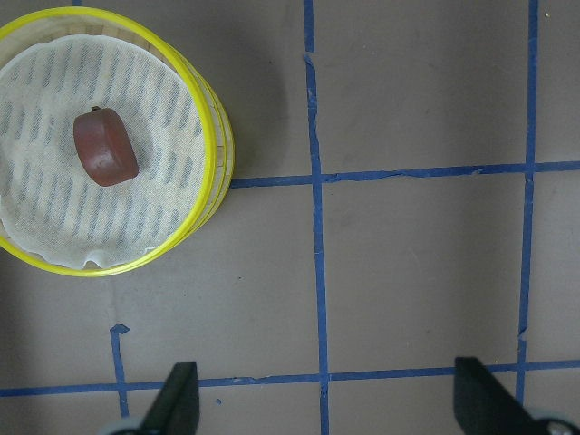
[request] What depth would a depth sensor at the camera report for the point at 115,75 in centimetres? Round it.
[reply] 37 cm.
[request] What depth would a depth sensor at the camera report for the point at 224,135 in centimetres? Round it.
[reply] 39 cm.
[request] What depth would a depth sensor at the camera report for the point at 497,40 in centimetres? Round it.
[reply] 44 cm.
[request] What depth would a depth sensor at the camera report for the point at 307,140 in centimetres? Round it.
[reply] 46 cm.
